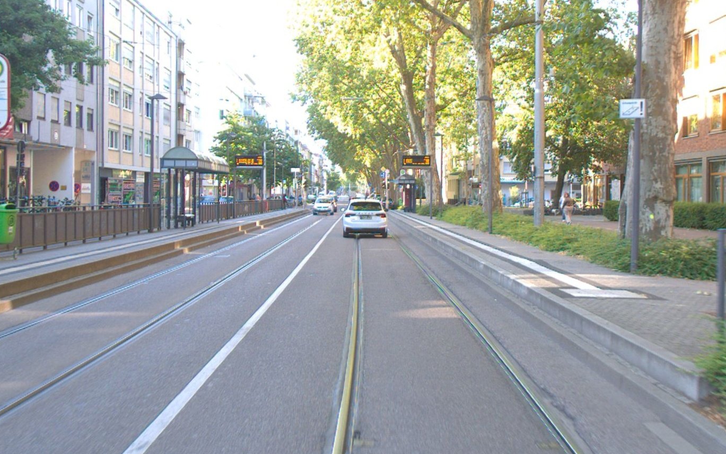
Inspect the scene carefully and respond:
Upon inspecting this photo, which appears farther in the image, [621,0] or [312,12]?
[312,12]

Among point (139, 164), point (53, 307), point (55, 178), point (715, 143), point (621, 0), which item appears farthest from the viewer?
point (139, 164)

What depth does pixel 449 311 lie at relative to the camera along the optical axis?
11.5 m

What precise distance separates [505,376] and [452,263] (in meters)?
11.9

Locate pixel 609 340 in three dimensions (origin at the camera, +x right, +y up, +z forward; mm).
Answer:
(2297, -1008, 8020)

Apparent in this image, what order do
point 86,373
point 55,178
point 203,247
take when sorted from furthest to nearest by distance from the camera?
point 55,178 > point 203,247 > point 86,373

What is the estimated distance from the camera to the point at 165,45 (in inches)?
2820

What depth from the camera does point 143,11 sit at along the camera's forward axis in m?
63.5

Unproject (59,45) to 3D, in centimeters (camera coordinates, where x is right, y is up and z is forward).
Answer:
(-1017, 580, 2858)

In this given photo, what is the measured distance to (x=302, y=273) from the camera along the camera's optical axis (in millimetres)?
16573

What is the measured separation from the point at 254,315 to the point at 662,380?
5.63 m

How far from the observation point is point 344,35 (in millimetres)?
57540

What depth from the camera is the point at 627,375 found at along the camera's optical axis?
678 centimetres

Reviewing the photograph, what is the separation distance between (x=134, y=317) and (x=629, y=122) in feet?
31.1

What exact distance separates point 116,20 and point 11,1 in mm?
30210

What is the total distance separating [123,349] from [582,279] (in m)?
6.70

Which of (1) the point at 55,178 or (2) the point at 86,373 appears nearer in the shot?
(2) the point at 86,373

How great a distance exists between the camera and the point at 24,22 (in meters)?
27.7

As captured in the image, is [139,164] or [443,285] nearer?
[443,285]

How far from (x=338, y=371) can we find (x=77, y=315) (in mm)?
4952

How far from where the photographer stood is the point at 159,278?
16.3 meters

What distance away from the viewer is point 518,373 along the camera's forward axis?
758cm

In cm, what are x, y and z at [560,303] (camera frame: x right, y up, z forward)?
(228, -84, 988)
